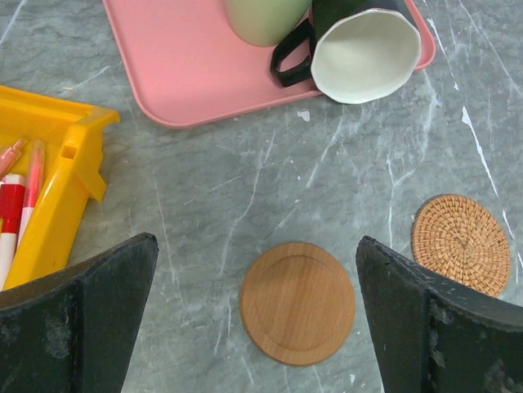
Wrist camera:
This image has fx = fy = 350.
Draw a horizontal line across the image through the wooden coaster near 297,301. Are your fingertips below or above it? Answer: In the image, the fingertips are above the wooden coaster near 297,301.
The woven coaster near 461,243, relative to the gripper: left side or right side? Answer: It's right for the woven coaster near 461,243.
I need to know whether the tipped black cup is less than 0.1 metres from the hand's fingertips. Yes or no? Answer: No
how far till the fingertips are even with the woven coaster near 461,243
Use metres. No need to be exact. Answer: 0.09 metres more.
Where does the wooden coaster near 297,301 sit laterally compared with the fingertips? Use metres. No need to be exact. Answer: Around 0.03 metres to the right.
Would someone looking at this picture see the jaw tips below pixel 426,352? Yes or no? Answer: No.
